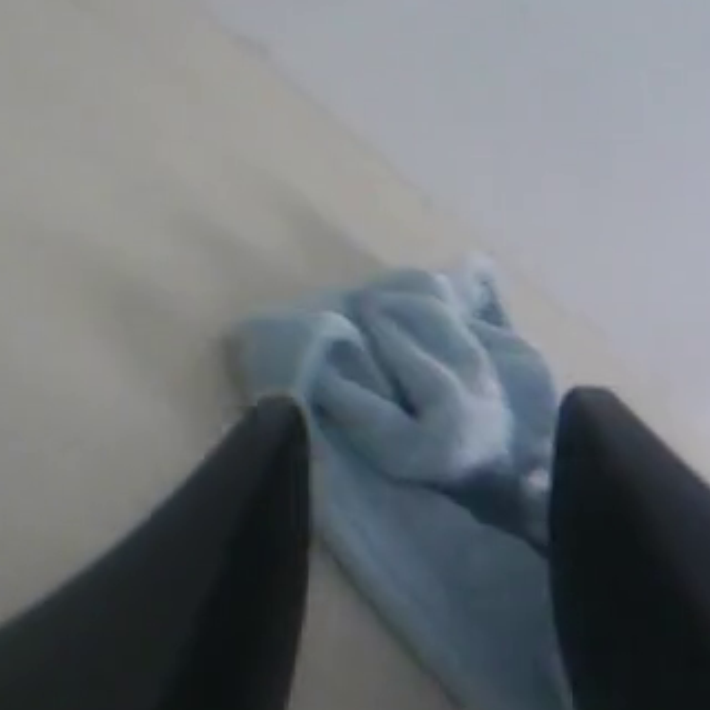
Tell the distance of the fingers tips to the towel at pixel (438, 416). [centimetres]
About 42.4 cm
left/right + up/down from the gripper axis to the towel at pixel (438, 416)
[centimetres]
Right by 0.2 cm, down by 20.2 cm
